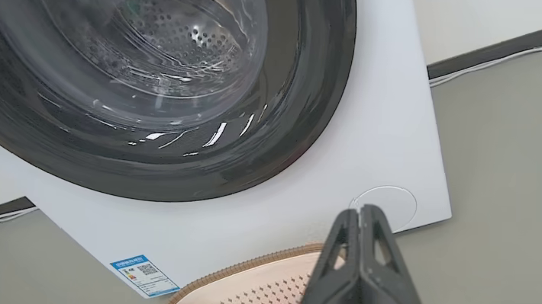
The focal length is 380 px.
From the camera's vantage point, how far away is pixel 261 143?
52.9 centimetres

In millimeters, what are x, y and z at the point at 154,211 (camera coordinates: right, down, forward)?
(-182, 97, 648)

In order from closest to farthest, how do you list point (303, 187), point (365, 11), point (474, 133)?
point (365, 11)
point (303, 187)
point (474, 133)

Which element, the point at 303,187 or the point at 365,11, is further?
the point at 303,187

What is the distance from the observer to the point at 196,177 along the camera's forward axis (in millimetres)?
567

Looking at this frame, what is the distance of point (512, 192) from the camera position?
609mm

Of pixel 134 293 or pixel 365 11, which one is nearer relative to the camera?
pixel 365 11

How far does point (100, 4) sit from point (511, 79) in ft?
3.007

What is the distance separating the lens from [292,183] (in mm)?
593

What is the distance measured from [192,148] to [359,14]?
284 millimetres

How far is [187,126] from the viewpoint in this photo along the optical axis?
55.4 cm

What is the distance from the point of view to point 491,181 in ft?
2.147

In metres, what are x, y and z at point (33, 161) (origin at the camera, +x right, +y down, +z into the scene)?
(-0.309, 0.015, 0.570)

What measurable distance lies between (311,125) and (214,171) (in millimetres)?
155

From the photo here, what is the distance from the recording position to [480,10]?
979 mm

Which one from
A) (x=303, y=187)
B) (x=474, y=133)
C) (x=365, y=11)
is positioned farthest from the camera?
(x=474, y=133)

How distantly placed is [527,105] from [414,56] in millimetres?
527

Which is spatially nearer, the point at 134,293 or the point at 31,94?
the point at 31,94

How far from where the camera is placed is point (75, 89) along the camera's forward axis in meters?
0.560

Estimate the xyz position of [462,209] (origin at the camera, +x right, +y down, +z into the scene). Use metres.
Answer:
(0.345, 0.104, 0.631)

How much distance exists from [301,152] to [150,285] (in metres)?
0.444

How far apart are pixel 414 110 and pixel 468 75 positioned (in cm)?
64.1

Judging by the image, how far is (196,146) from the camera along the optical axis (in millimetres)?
553
